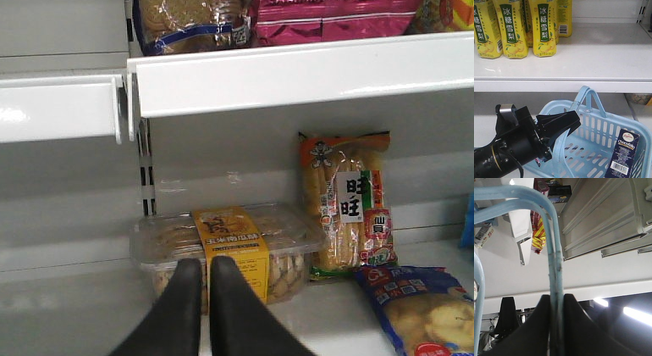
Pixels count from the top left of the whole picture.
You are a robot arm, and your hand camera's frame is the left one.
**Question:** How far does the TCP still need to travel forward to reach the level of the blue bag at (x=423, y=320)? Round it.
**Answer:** About 25 cm, forward only.

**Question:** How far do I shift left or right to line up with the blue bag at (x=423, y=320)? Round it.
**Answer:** 23 cm right or so.

